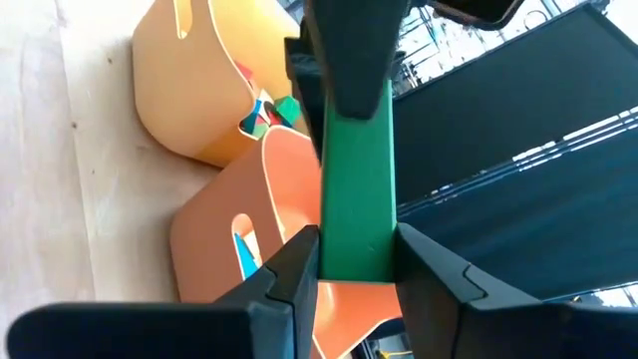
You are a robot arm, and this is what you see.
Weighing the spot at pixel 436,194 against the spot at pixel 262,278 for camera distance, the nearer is the spot at pixel 262,278.
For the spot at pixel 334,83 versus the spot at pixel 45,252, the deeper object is the spot at pixel 45,252.
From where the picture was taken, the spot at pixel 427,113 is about 130.0 centimetres away.
